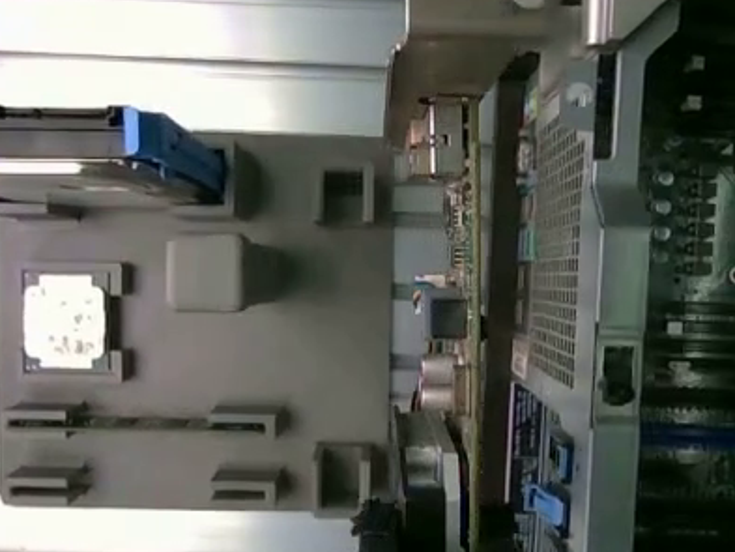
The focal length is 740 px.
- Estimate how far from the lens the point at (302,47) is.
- 415 mm
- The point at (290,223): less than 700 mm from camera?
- yep
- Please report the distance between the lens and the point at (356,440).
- 411 mm
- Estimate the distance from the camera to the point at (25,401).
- 413 mm
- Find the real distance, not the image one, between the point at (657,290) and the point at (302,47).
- 235 mm
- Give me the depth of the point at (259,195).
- 413 mm
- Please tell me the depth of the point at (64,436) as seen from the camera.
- 390 mm
